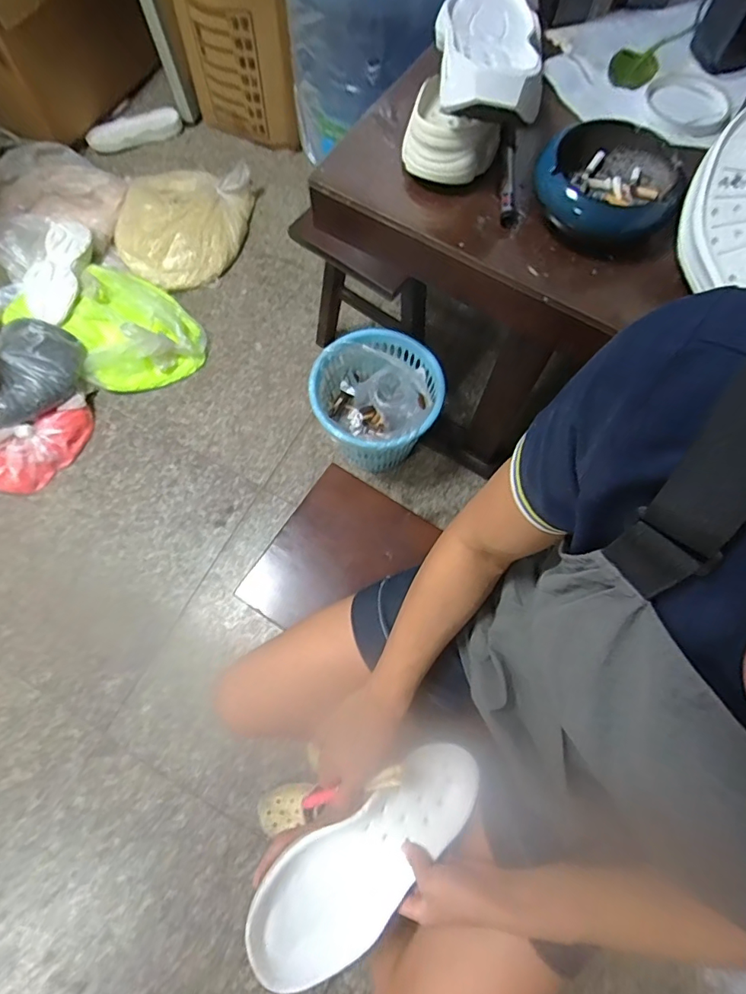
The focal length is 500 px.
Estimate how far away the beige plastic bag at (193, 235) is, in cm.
135.5
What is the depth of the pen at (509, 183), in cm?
53.4
